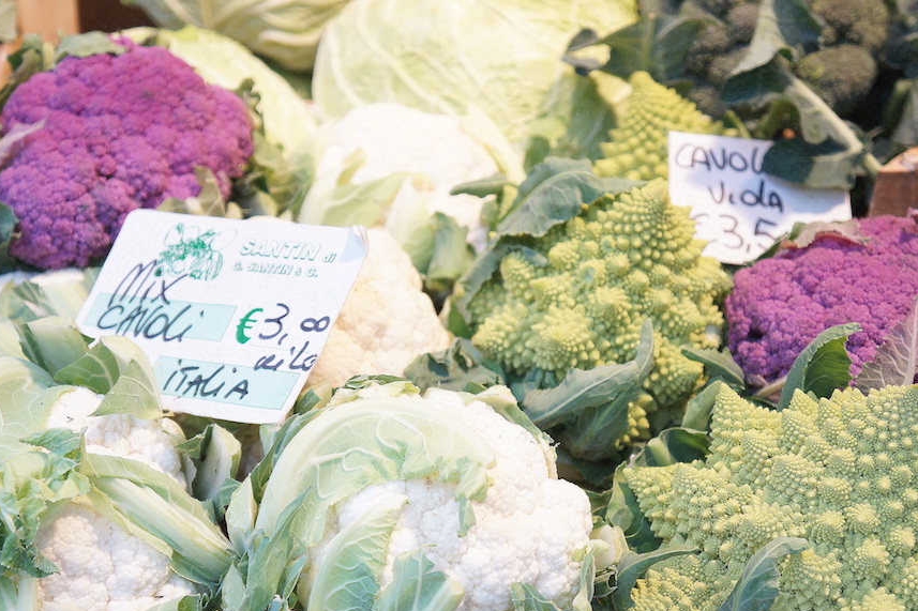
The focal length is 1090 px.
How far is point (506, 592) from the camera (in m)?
0.510
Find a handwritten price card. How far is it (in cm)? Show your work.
Location: (225, 306)
Opposite edges: (85, 304), (340, 308)
Size in the image = sqrt((340 - 85)^2 + (308 - 304)^2) = 255 px
Physical size: about 14.2 cm
Depth = focal length * physical size / size in the image = 1090 * 14.2 / 255 = 60.7 cm
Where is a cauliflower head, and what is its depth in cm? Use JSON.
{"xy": [436, 524], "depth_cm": 50.7}
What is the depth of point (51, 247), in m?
0.662
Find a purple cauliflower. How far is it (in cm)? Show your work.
Location: (113, 148)
Opposite edges: (9, 205), (222, 89)
Size in the image = sqrt((222 - 9)^2 + (205 - 89)^2) = 243 px
Physical size: about 15.5 cm
Depth = focal length * physical size / size in the image = 1090 * 15.5 / 243 = 69.5 cm
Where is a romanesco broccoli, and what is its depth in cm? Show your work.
Location: (605, 299)
Opposite edges: (472, 314), (728, 285)
Size in the image = sqrt((728 - 472)^2 + (314 - 285)^2) = 258 px
Physical size: about 15.2 cm
Depth = focal length * physical size / size in the image = 1090 * 15.2 / 258 = 64.2 cm
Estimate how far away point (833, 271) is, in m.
0.650
